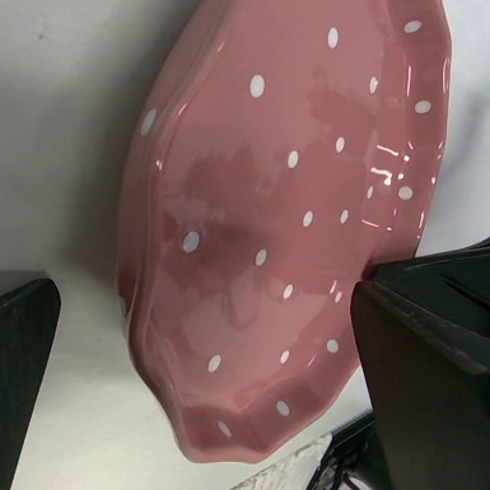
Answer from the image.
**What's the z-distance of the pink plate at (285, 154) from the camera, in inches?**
7.2 inches

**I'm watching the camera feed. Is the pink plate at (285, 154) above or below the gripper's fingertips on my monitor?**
above

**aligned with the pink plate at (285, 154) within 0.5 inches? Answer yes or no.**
no

